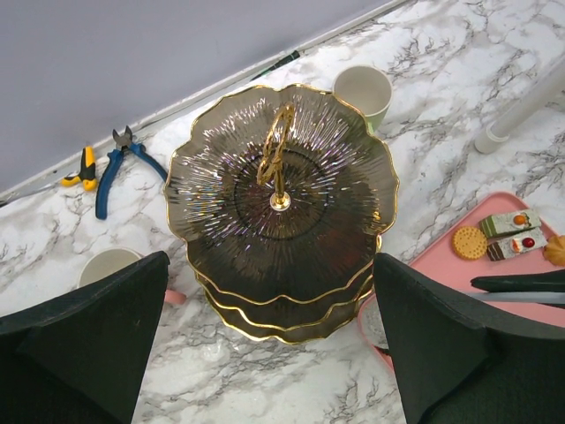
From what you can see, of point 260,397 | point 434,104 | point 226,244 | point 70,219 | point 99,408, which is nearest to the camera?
point 99,408

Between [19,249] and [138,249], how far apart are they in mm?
180

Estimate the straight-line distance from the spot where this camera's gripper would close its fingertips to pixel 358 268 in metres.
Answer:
0.110

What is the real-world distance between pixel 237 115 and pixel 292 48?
0.400 m

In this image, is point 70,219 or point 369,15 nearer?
point 70,219

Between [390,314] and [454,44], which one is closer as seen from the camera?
[390,314]

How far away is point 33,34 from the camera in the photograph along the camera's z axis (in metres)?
0.387

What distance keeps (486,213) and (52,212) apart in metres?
0.655

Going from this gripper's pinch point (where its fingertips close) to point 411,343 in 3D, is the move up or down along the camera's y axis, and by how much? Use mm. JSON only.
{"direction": "down", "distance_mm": 20}

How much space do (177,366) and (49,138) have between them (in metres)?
0.382

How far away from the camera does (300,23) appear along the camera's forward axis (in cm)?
58.0

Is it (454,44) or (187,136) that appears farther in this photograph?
(454,44)

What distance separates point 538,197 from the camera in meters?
0.515

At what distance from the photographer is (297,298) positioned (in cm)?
23.9

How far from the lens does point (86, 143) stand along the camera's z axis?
55.4 cm

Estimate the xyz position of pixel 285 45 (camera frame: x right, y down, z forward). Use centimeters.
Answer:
(0.0, -30.0, 60.4)

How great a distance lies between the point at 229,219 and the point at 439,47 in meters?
0.544

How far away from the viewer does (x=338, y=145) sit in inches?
10.83

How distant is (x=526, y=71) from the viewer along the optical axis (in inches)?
22.81

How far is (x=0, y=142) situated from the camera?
0.475 m

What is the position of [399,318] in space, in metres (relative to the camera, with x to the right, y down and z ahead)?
(0.038, 0.034, 0.115)

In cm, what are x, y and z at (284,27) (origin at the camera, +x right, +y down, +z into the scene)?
(-0.1, -31.2, 57.0)

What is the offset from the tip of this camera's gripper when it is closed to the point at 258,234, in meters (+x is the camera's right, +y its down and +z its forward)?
(-0.014, -0.005, 0.116)

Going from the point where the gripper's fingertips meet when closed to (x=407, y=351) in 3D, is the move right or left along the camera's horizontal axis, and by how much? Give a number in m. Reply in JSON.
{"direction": "right", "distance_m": 0.045}

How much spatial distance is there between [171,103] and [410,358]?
0.577 metres

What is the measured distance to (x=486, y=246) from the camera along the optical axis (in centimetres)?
48.2

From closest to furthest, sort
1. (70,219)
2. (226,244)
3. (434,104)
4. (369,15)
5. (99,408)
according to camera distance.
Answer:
1. (99,408)
2. (226,244)
3. (70,219)
4. (434,104)
5. (369,15)
